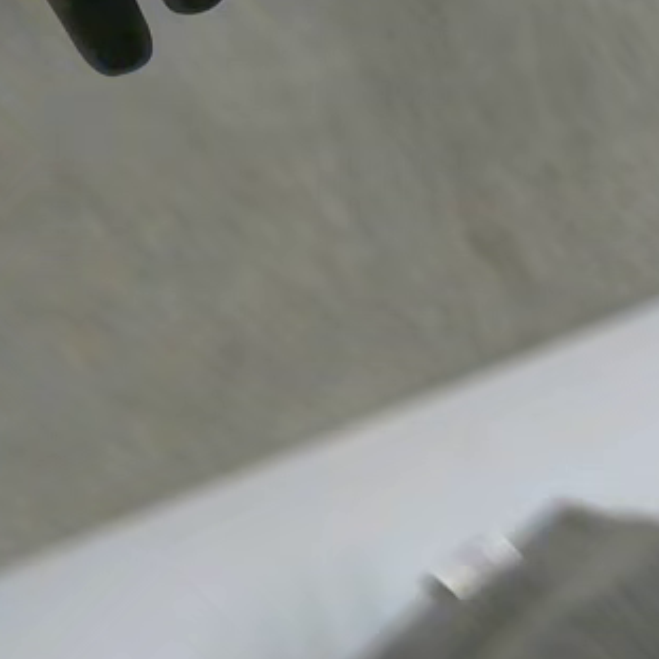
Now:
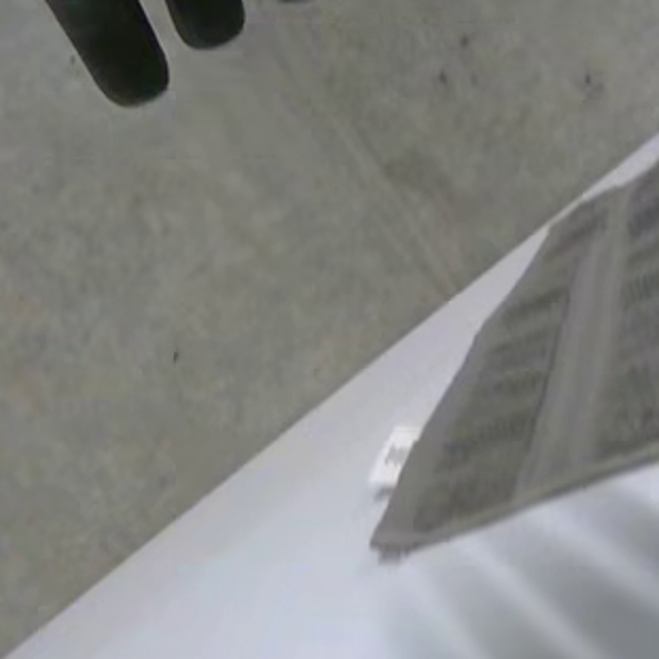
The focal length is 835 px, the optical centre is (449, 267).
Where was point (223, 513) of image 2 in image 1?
[234, 519]
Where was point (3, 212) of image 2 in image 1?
[116, 175]
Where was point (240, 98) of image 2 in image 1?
[367, 134]
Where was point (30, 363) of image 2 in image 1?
[97, 320]
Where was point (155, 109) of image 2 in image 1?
[287, 121]
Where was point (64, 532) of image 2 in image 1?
[78, 479]
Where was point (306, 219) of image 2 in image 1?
[387, 263]
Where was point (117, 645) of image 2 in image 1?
[121, 631]
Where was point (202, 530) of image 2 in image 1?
[210, 528]
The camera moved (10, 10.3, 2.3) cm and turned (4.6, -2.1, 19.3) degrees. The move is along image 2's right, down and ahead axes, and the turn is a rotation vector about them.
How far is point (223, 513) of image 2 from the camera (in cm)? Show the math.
Match in image 1: (234, 519)
Lens distortion: small
Corrected for the turn = (234, 519) rotated by (-4.6, 2.1, -19.3) degrees = (368, 645)
Parallax in x = 368 - 223 = 145 px
Pixels from centre = 368 - 449 = -81 px
Depth = (focal length * move right - pixels from centre * move ahead) / parallax = (835 * 10 - (-81) * 2.3) / 145 = (8350 - (-186.3)) / 145 = 8536.3 / 145 = 58.9 cm
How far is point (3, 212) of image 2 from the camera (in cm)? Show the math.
Match in image 1: (116, 175)
Lens distortion: small
Corrected for the turn = (116, 175) rotated by (-4.6, 2.1, -19.3) degrees = (150, 350)
Parallax in x = 150 - 3 = 147 px
Pixels from centre = 150 - 449 = -299 px
Depth = (focal length * move right - pixels from centre * move ahead) / parallax = (835 * 10 - (-299) * 2.3) / 147 = (8350 - (-687.7)) / 147 = 9037.7 / 147 = 61.5 cm
